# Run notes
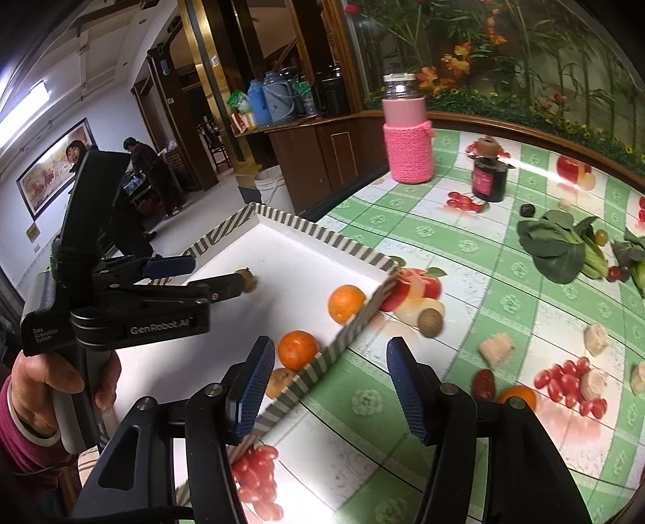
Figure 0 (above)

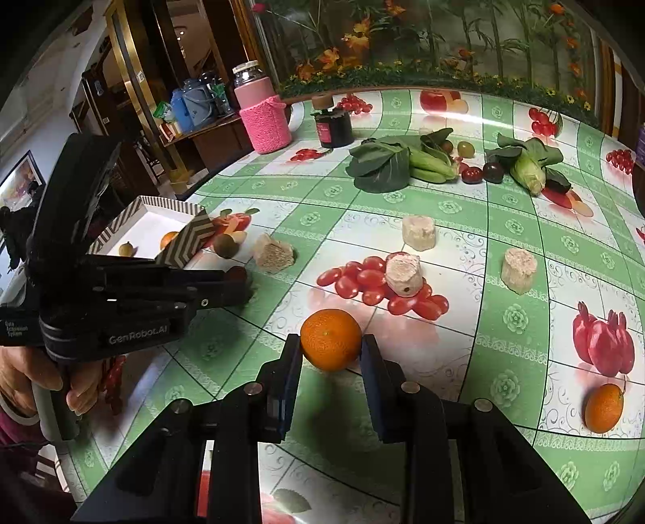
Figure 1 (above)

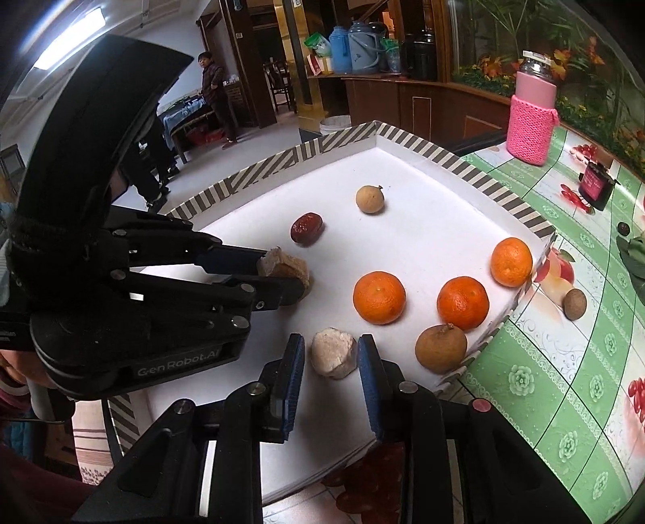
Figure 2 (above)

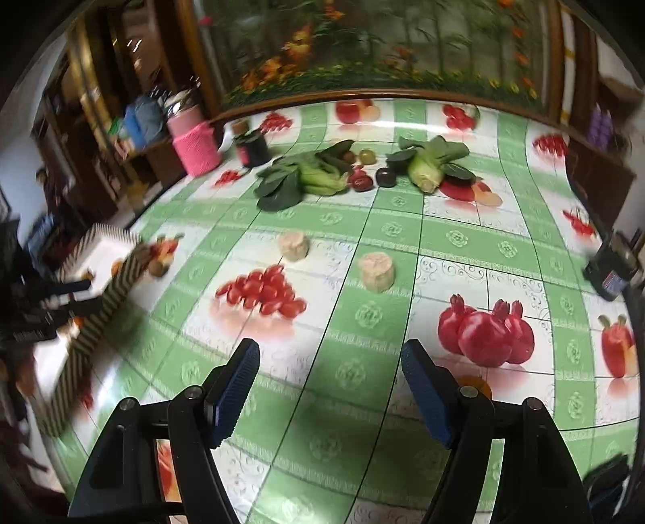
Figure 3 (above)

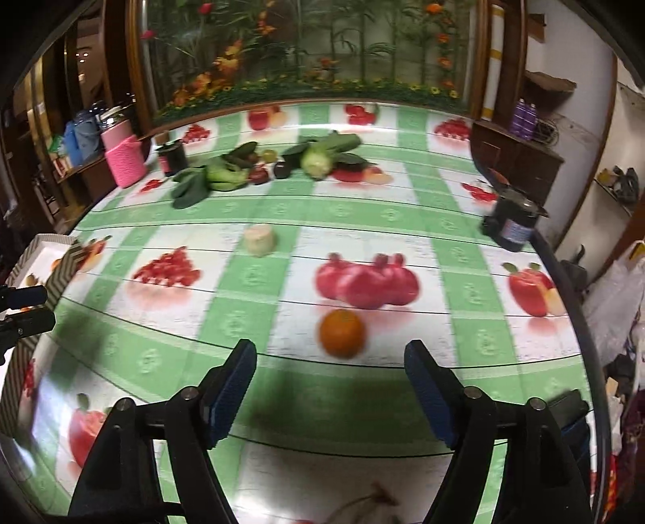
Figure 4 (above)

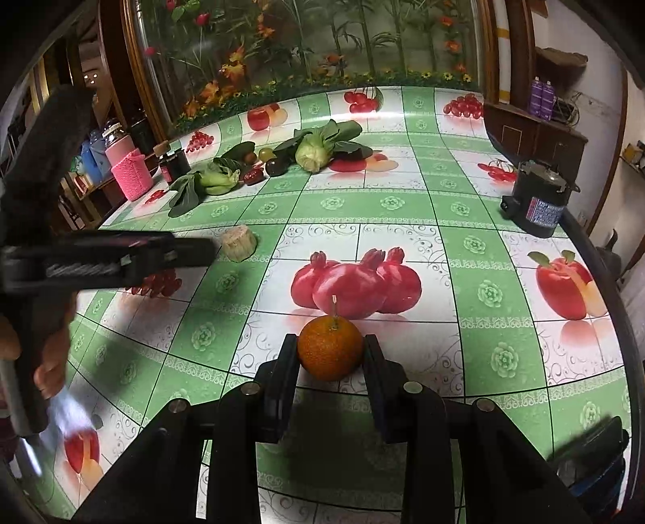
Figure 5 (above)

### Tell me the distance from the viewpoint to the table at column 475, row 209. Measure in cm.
about 20.4 centimetres

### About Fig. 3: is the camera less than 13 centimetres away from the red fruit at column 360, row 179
no

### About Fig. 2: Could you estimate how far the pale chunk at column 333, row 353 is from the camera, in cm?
about 12.1 centimetres

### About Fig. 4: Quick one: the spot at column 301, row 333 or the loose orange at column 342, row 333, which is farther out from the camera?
the spot at column 301, row 333

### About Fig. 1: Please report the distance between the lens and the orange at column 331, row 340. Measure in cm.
about 10.6 centimetres

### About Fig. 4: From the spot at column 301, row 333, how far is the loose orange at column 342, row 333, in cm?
about 3.9 centimetres

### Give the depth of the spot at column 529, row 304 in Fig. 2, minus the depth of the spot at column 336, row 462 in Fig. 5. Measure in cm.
4.4 centimetres

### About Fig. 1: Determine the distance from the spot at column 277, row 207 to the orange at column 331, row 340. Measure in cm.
about 20.4 centimetres

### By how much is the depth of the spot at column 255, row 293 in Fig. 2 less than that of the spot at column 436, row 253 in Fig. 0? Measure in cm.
13.2 centimetres

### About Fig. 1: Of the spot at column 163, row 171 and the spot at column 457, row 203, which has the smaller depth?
the spot at column 457, row 203

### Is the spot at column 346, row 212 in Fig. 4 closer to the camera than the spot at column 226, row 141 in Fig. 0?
yes

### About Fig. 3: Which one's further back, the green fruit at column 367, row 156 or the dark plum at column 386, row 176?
the green fruit

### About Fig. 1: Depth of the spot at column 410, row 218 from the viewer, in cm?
about 18.6 centimetres

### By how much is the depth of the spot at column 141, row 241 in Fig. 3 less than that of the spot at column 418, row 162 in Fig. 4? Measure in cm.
12.0 centimetres

